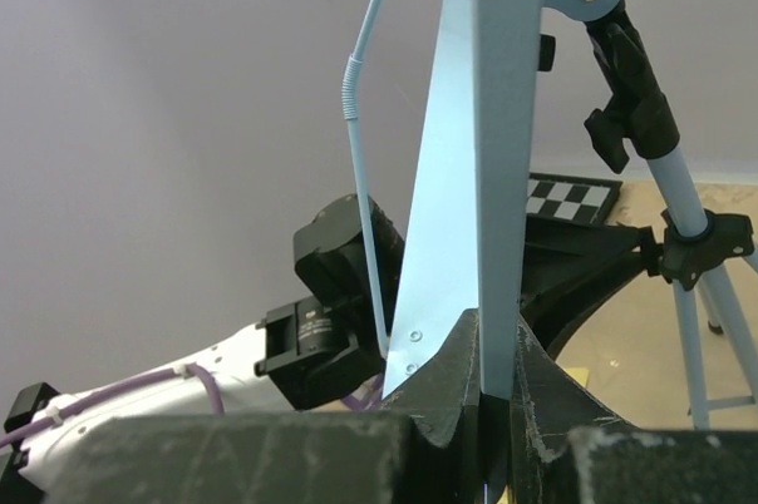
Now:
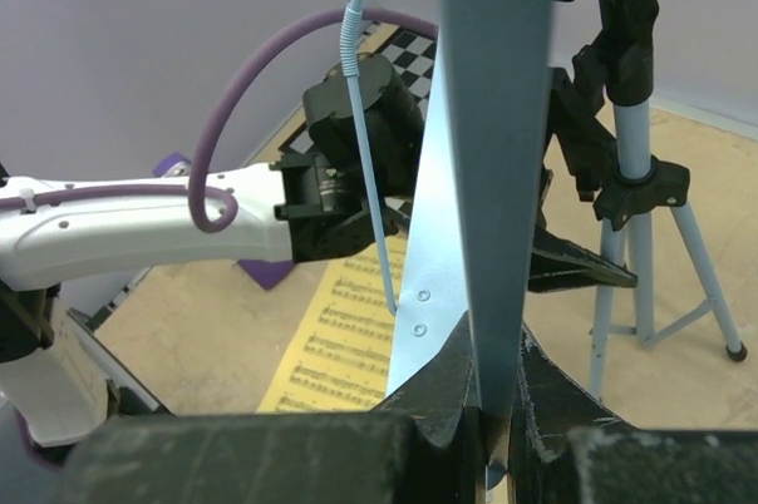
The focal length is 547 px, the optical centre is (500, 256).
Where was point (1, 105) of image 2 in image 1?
[167, 314]
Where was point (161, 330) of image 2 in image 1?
hidden
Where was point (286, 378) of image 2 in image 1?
out of view
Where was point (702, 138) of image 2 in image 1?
out of view
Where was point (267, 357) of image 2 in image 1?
out of view
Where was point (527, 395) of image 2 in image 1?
on the gripper
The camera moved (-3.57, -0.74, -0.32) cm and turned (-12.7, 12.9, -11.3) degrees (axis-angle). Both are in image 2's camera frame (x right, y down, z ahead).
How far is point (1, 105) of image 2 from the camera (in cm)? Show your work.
Same point in image 1: (167, 314)
Lens distortion: too large to triangulate
Estimated depth ≈ 65.8 cm
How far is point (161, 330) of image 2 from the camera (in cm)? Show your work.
Same point in image 1: hidden, so can't triangulate
Estimated depth ≈ 78.1 cm
